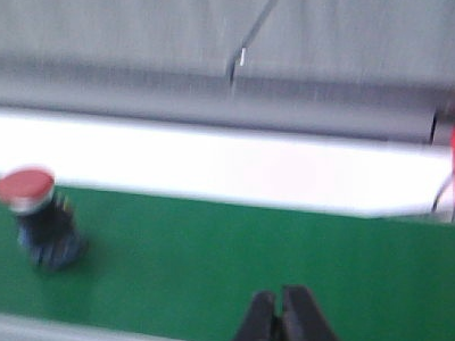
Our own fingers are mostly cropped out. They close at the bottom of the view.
the red button distance along gripper axis:
0.28 metres.
required lateral move for the red button:
Left.
